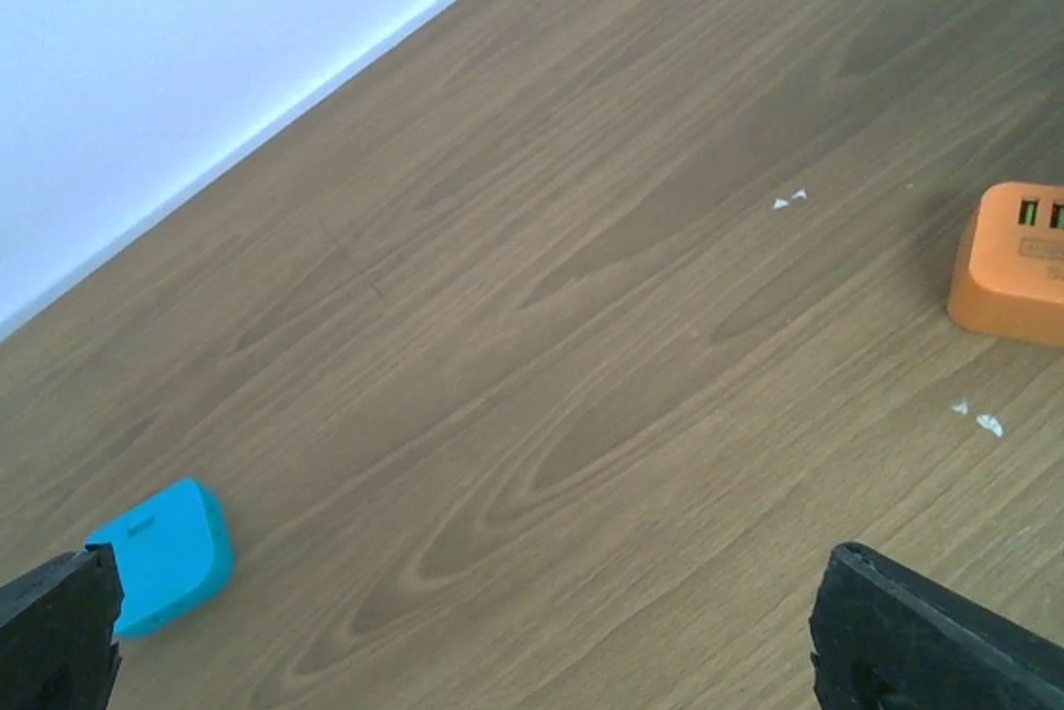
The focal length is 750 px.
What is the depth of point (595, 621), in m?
0.276
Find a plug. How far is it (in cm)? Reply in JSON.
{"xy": [1008, 288], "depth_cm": 25.8}
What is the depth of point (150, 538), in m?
0.336
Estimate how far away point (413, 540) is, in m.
0.314
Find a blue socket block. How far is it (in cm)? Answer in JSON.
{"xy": [169, 544], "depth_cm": 33.1}
